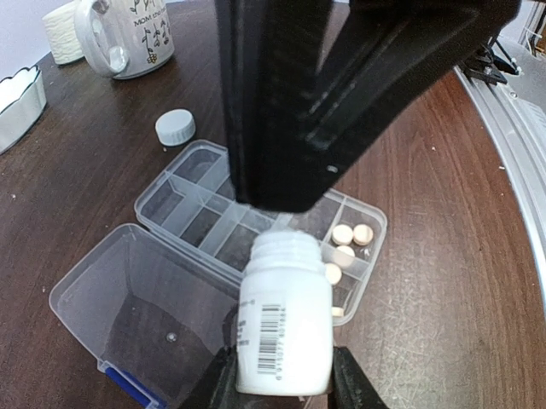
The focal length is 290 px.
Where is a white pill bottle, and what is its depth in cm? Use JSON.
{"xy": [285, 331], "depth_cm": 7.8}
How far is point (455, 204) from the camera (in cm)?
16.9
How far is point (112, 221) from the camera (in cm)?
16.2
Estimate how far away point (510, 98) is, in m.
0.26
